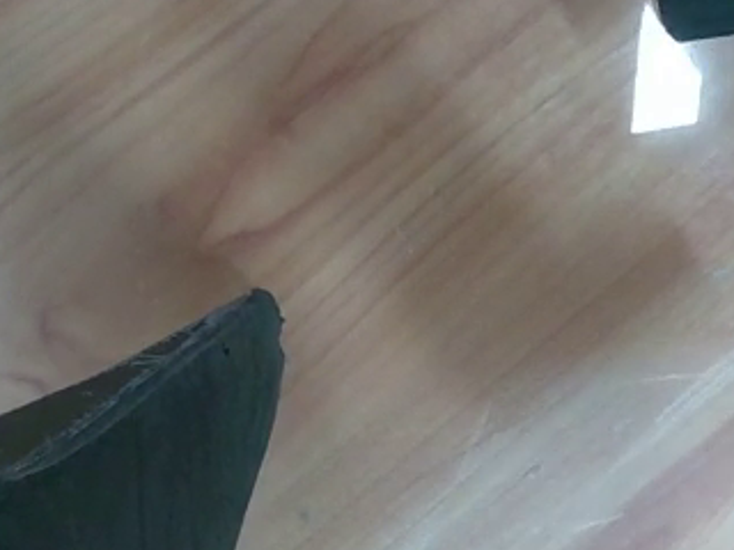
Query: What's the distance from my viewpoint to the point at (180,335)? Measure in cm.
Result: 13.0 cm
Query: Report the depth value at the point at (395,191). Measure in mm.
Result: 163 mm
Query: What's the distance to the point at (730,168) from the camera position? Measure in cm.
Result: 16.6 cm
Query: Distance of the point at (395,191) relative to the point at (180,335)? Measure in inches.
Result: 1.9 in
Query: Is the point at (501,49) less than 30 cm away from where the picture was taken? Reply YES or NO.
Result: YES
